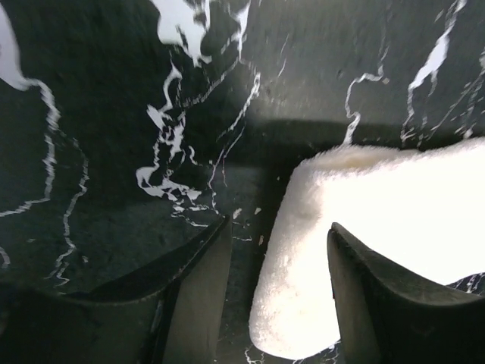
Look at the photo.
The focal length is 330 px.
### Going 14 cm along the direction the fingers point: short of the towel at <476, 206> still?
Nope.

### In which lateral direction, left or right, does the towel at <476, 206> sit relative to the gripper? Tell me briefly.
Right, no doubt.

